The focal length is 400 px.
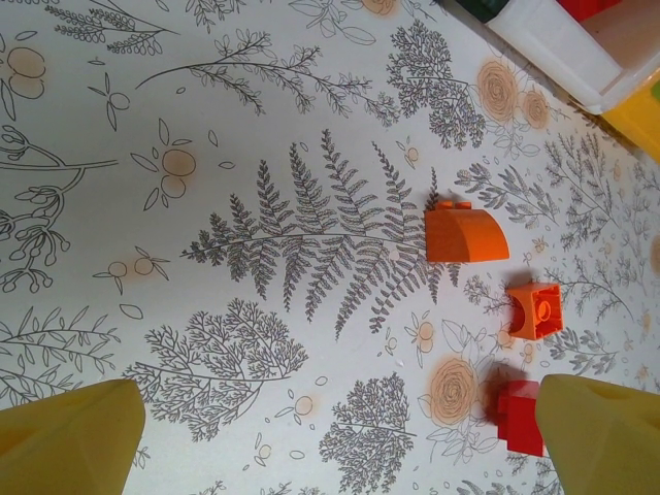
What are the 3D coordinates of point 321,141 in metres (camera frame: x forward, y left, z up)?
(0.196, 0.006, 0.052)

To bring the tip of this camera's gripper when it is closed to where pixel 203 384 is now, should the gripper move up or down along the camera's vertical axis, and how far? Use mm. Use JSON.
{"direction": "down", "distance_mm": 22}

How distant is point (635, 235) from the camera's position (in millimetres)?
358

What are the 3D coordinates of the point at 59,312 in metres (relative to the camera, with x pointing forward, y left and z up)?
(0.141, 0.097, -0.023)

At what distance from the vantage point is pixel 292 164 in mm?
188

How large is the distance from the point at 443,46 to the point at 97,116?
19.3 cm

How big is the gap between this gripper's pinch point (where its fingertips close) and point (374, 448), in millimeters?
136

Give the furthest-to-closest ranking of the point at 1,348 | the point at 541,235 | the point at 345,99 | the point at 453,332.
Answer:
the point at 541,235, the point at 453,332, the point at 345,99, the point at 1,348

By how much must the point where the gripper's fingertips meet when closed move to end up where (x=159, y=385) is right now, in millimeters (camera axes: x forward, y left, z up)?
(63, 70, -19)

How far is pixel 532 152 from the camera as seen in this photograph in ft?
0.926

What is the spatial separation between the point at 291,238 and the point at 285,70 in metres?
0.078

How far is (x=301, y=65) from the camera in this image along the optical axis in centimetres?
19.1

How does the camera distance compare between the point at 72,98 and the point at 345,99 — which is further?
the point at 345,99

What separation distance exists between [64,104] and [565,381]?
17.6cm

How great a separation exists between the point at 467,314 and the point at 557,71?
0.527 ft

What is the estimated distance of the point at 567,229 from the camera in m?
0.303

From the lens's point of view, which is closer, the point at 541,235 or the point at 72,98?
the point at 72,98

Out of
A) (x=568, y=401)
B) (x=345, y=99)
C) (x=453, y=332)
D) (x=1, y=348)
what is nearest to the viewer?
(x=568, y=401)

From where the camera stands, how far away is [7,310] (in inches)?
5.25

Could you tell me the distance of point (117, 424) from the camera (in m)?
0.084

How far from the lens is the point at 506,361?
10.38 inches

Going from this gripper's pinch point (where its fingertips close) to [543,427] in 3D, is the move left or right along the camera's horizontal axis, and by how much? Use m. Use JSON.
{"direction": "right", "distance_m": 0.047}

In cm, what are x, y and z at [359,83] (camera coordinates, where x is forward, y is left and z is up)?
(20.8, -1.3, 8.6)

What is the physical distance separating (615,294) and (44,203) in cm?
39.8

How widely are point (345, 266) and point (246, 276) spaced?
0.168 feet

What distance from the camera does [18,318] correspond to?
135mm

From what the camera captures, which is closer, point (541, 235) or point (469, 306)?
point (469, 306)
